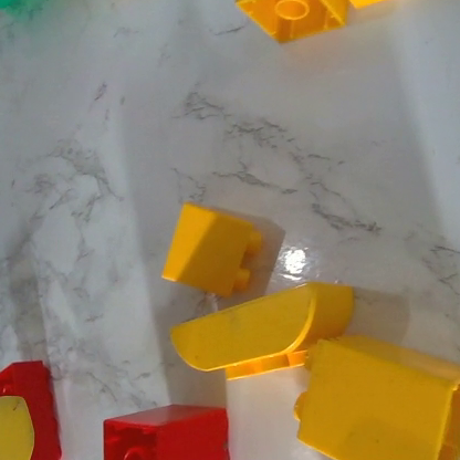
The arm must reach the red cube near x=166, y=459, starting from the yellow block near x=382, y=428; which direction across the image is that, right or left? Left.
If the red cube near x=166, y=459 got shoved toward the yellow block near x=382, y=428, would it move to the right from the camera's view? Yes.
